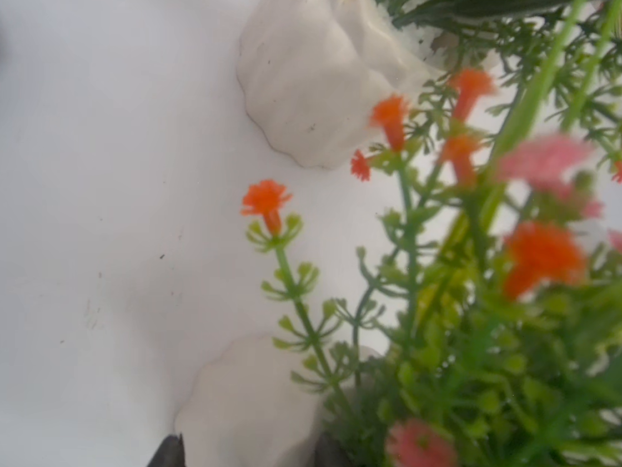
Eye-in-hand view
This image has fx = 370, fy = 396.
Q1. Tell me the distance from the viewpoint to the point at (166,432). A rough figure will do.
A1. Its depth is about 14 centimetres.

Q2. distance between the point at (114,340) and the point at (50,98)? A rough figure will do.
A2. They're about 10 centimetres apart.

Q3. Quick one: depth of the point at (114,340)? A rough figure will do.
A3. The camera is 14 centimetres from the point at (114,340).

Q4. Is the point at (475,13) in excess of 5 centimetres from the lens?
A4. Yes.

